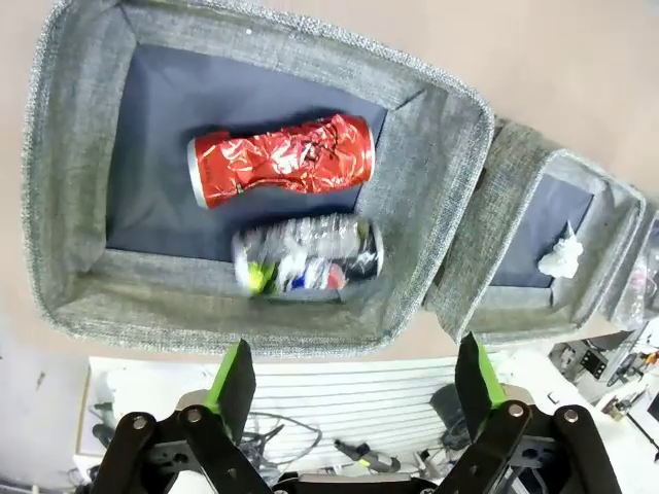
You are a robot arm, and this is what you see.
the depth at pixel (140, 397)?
0.433 metres
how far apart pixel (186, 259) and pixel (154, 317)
0.059 metres
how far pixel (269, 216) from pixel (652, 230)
0.734 metres
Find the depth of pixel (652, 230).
0.550 metres
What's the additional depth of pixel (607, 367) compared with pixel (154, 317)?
1.159 metres
